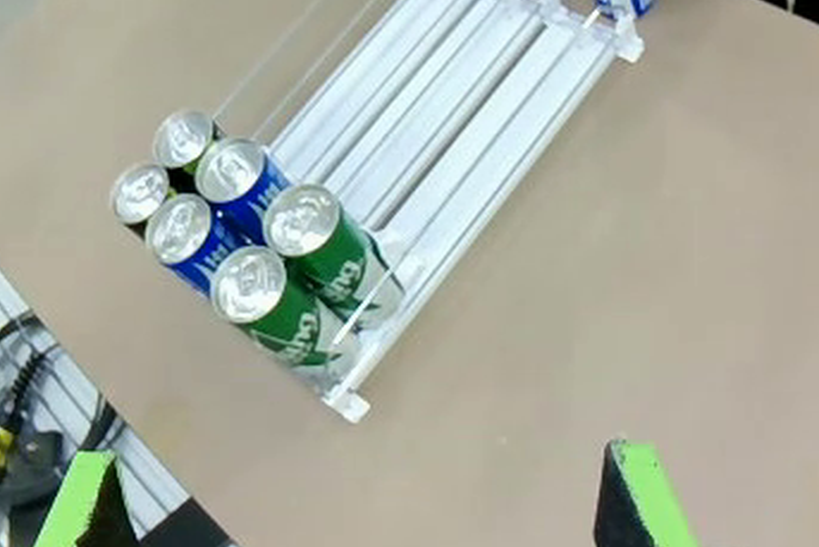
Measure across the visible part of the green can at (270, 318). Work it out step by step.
Real size ≈ 4.6 cm
Edge pixels: (251, 338), (302, 287)
Apparent size = √((302 - 251)² + (338 - 287)²) = 72 px
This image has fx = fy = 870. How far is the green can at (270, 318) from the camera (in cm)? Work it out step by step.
Distance = focal length · real size / apparent size = 870 · 4.6 / 72 = 55.6 cm
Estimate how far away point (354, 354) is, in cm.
62.8
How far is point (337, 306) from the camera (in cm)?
58.9
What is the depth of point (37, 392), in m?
0.92
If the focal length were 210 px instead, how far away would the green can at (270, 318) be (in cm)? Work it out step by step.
Distance = focal length · real size / apparent size = 210 · 4.6 / 72 = 13.4 cm
